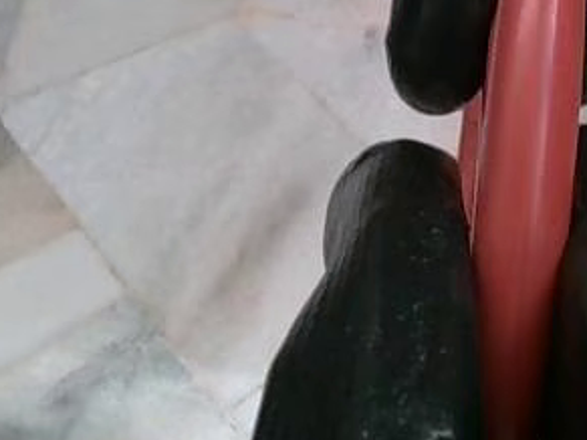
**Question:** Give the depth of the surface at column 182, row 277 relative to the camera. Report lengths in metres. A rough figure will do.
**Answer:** Around 0.96 m

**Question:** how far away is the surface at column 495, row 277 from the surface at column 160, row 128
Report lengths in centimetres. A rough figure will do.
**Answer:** Around 101 cm

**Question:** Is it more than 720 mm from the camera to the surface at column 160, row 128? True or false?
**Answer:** True

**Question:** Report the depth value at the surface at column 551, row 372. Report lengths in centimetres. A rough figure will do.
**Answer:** Around 7 cm

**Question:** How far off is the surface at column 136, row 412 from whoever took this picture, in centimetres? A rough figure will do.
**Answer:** Around 91 cm

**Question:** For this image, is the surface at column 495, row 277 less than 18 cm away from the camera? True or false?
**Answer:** True

